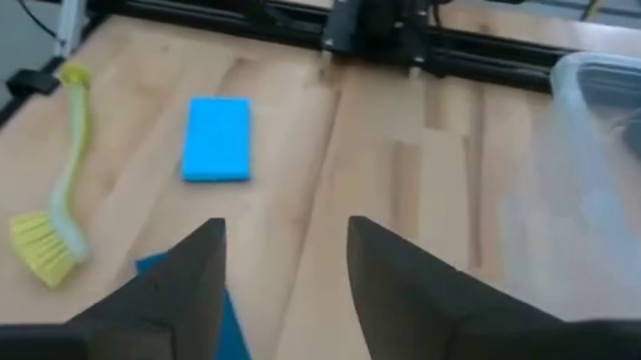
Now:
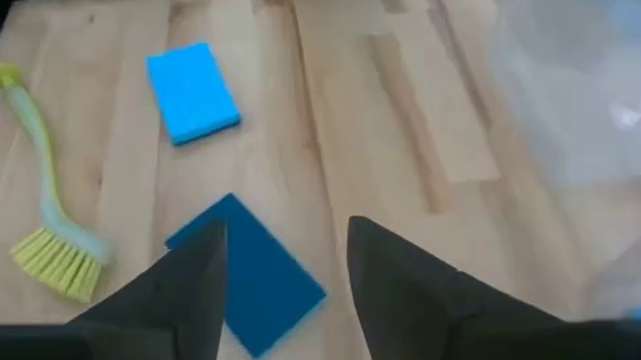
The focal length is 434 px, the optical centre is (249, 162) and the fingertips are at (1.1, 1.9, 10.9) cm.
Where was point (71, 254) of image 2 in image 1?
[55, 241]
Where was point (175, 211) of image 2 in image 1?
[156, 238]
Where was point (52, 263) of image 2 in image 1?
[38, 242]
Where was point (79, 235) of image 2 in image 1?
[69, 228]
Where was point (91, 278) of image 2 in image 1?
[63, 267]
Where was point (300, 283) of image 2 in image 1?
[234, 345]
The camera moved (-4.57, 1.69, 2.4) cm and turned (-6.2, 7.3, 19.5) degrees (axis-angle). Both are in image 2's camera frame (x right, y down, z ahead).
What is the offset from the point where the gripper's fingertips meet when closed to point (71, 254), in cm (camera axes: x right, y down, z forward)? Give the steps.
In image 1: (55, 241)
Lens distortion: small
With the camera's turn undone = (55, 241) rotated by (6.2, -7.3, -19.5) degrees = (23, 269)
Disparity in x = 23 - 71 = -48 px
Pixels from centre = 23 - 249 = -226 px
Depth = (focal length × move right - pixels from centre × move ahead) / disparity = (434 × (-4.57) - (-226) × 2.4) / (-48) = (-1983.38 - (-542.4)) / (-48) = -1440.98 / (-48) = 30.0 cm
Right of the camera = (x - centre x) × depth / focal length = (71 - 249) × 30.0 / 434 = -12.3 cm
Down from the camera = (y - centre y) × depth / focal length = (254 - 162) × 30.0 / 434 = 6.4 cm
From the fingertips = (right, down, depth) - fingertips = (-12.3, 6.4, 30.0) - (1.1, 1.9, 10.9) = (-13.4, 4.5, 19.1) cm
Between the fingers? no
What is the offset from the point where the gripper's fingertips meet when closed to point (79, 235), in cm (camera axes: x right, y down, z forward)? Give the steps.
In image 1: (69, 228)
Lens distortion: small
With the camera's turn undone = (69, 228) rotated by (6.2, -7.3, -19.5) degrees = (32, 252)
Disparity in x = 32 - 79 = -47 px
Pixels from centre = 32 - 249 = -217 px
Depth = (focal length × move right - pixels from centre × move ahead) / disparity = (434 × (-4.57) - (-217) × 2.4) / (-47) = (-1983.38 - (-520.8)) / (-47) = -1462.58 / (-47) = 31.1 cm
Right of the camera = (x - centre x) × depth / focal length = (79 - 249) × 31.1 / 434 = -12.2 cm
Down from the camera = (y - centre y) × depth / focal length = (235 - 162) × 31.1 / 434 = 5.2 cm
From the fingertips = (right, down, depth) - fingertips = (-12.2, 5.2, 31.1) - (1.1, 1.9, 10.9) = (-13.3, 3.3, 20.2) cm
Between the fingers? no
